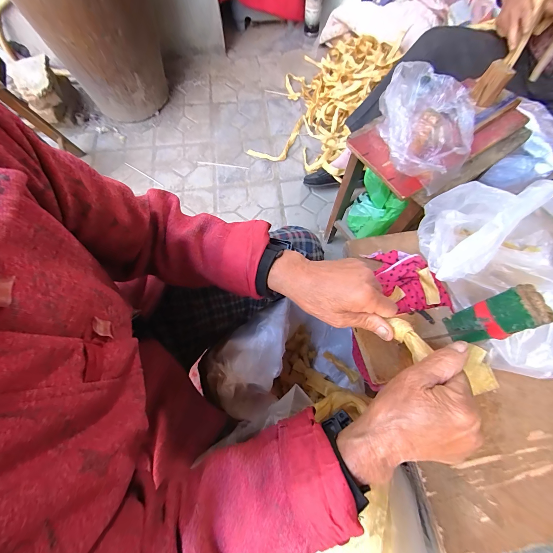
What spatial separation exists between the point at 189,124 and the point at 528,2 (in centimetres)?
112.3

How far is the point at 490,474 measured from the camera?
30.2cm

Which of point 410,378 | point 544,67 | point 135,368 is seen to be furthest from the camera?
point 544,67

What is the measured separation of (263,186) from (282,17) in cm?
92.9

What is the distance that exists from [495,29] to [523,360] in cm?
92.7

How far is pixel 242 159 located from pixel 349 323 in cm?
99.7

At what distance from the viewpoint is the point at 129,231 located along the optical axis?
0.937 feet

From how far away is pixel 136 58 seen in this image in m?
0.949

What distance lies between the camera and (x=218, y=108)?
1193 mm

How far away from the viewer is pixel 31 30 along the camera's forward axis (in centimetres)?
103.1

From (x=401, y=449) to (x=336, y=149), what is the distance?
42.70 inches

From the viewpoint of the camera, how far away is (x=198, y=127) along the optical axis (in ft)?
3.752

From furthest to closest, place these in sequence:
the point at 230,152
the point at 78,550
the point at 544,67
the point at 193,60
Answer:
the point at 193,60, the point at 230,152, the point at 544,67, the point at 78,550

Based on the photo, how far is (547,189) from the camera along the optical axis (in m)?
0.252

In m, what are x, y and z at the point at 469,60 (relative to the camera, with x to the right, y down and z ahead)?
(0.559, -0.624, 0.754)

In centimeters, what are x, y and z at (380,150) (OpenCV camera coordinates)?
(21.0, -25.3, 52.4)

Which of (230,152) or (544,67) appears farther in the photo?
(230,152)

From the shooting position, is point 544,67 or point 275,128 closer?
point 544,67

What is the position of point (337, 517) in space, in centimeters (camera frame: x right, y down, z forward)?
(4.8, 18.8, 20.3)

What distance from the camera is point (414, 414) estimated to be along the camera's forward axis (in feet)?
0.679

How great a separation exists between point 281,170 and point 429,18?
752 millimetres

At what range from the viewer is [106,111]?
1106mm

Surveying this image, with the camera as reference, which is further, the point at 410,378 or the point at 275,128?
the point at 275,128
